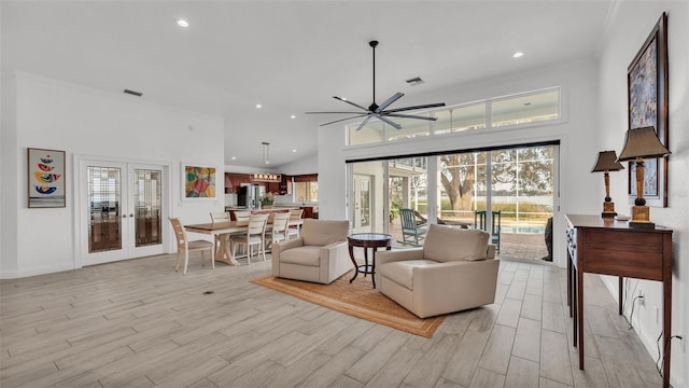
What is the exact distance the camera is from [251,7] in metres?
3.21

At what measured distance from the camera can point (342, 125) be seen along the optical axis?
7180 millimetres

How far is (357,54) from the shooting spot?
4281mm

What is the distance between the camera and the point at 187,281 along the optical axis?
4.20 metres

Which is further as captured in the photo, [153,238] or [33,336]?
[153,238]

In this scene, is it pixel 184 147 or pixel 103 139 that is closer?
pixel 103 139

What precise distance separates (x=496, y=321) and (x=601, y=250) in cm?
125

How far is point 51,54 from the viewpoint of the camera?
406 centimetres

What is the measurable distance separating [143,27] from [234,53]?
1.06 metres

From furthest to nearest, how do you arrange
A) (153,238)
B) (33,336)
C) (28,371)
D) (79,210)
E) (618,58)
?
(153,238)
(79,210)
(618,58)
(33,336)
(28,371)

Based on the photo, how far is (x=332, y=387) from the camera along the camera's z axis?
1.90 meters

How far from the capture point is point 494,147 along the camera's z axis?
526 centimetres

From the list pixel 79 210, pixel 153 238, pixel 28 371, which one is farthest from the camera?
pixel 153 238

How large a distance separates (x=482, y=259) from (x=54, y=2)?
5239mm

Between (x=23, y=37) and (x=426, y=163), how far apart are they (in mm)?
6303

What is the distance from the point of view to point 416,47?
4125 mm

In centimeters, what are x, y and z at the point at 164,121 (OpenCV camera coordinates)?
(-366, -148, 605)

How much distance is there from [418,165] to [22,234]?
6.84 m

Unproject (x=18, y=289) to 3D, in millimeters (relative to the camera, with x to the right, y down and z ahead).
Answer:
(-4283, 1253, 3918)

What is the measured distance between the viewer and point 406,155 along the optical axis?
6.22 metres

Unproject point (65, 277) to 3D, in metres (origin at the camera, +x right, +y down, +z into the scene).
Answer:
(-4.19, 1.25, 4.47)

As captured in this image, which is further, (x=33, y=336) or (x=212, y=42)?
(x=212, y=42)

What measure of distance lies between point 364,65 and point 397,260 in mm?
3013
